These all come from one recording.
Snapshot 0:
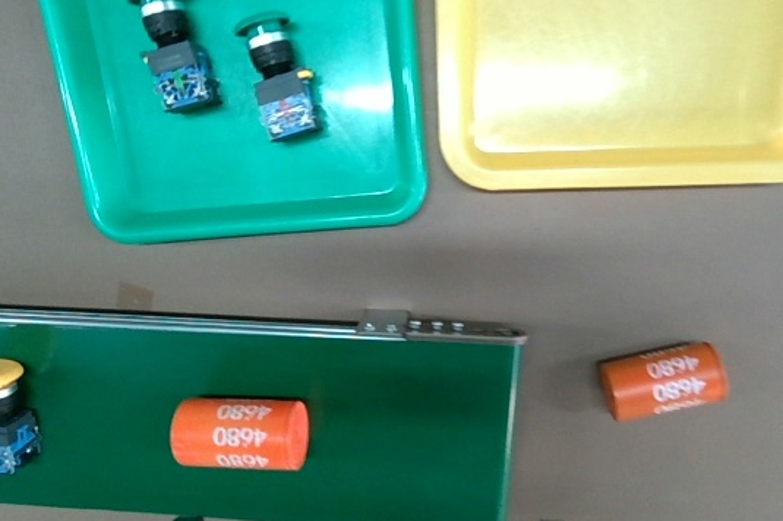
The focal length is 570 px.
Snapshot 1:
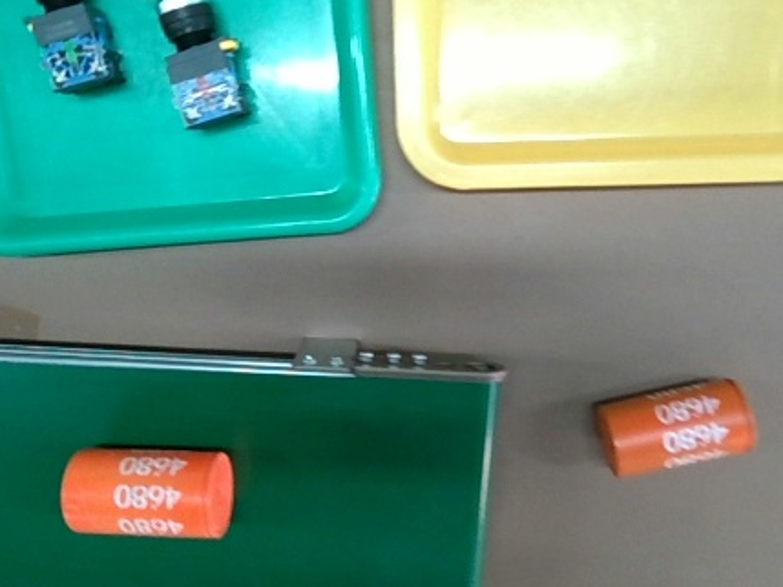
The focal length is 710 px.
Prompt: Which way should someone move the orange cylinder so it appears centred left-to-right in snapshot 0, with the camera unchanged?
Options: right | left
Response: right

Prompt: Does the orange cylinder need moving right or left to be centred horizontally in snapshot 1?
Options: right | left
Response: right

